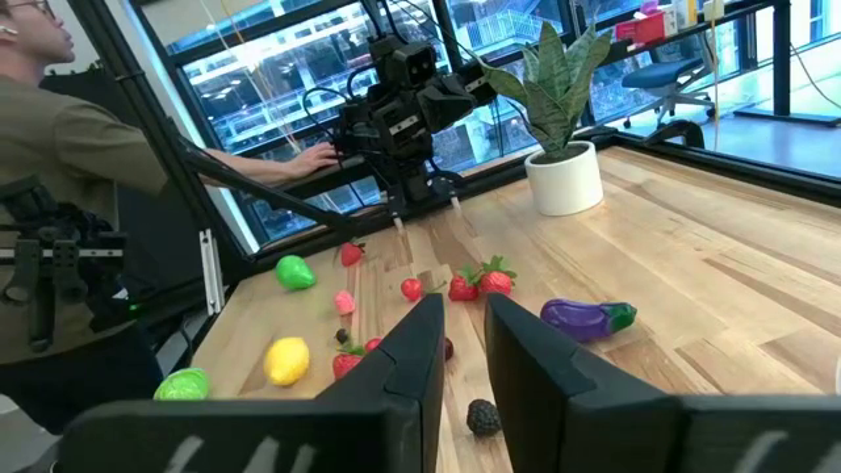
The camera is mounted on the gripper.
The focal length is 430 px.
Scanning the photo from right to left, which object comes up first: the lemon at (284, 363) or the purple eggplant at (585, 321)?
The purple eggplant

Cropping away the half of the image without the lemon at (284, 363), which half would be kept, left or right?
Left

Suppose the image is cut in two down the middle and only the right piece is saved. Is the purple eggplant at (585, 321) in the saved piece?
Yes

